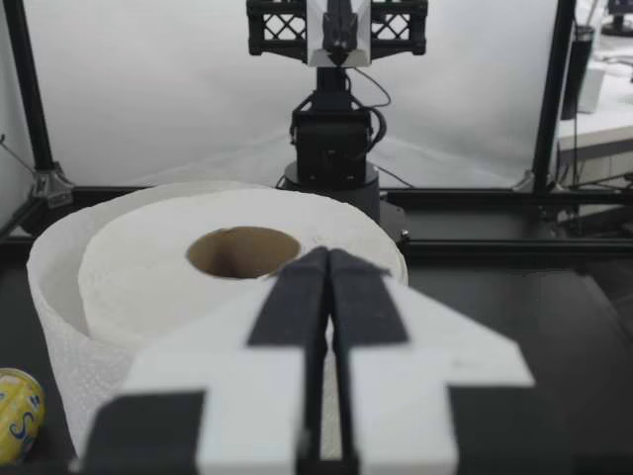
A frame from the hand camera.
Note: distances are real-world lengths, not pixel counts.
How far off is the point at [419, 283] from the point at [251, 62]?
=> about 14.0 inches
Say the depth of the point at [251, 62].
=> about 30.6 inches
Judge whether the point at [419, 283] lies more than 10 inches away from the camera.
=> yes
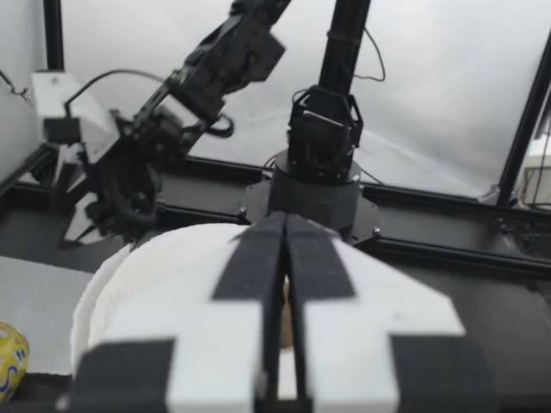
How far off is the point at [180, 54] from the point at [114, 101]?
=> about 4.8 inches
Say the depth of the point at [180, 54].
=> about 29.5 inches
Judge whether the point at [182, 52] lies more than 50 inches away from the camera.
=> no
